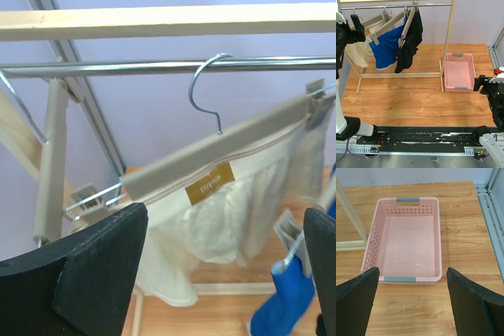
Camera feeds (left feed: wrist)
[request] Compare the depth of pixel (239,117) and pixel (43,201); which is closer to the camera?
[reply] pixel (43,201)
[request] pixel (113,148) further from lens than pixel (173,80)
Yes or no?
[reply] yes
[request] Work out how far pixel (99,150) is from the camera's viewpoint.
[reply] 0.798 m
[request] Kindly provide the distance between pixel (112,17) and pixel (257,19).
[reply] 0.087 m
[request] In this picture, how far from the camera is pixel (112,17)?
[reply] 0.189 m
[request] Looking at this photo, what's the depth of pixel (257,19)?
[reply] 0.169 m
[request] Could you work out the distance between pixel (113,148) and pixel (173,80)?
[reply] 0.271 m
